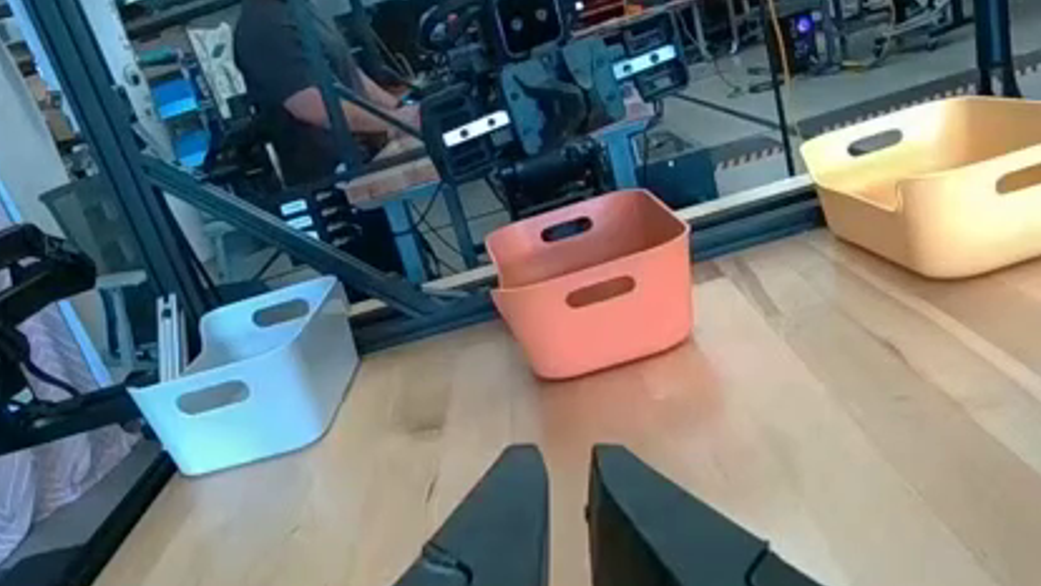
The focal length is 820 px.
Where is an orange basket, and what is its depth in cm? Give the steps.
Pixel: (619, 267)
Endpoints: (502, 311), (688, 257)
Apparent size = √((688 − 502)² + (311 − 257)²) = 194 px
Actual size ≈ 13.2 cm
Depth = focal length × actual size / apparent size = 820 × 13.2 / 194 = 55.8 cm
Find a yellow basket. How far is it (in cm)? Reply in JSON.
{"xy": [961, 179], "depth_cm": 51.2}
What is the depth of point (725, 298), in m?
0.61
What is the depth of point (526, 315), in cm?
55.9
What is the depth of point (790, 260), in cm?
64.6
